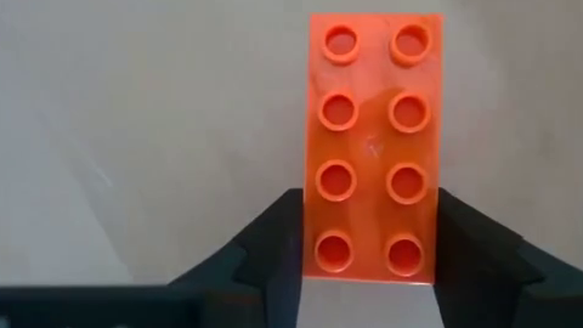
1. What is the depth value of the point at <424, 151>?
0.090 meters
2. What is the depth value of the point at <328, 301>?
0.133 meters
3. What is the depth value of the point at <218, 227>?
0.139 meters
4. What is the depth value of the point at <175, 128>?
0.143 meters
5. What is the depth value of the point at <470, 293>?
0.070 meters
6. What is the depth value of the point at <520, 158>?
0.127 meters
